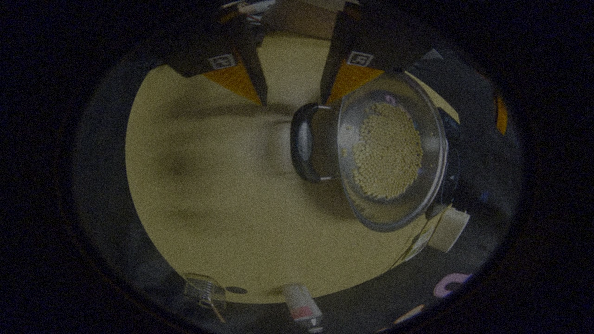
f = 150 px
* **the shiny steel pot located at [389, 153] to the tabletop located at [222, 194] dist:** 27.2 cm
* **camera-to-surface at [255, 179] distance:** 19.0 cm
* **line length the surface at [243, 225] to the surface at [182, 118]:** 19.6 cm
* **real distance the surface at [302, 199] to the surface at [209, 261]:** 23.7 cm
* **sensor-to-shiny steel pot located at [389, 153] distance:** 22.1 cm
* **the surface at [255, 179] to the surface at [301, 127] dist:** 11.2 cm
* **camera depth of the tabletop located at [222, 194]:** 18.1 cm
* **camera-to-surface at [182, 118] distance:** 15.2 cm
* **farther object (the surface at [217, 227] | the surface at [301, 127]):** the surface at [217, 227]
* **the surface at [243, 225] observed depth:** 19.5 cm
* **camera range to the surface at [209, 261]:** 18.7 cm
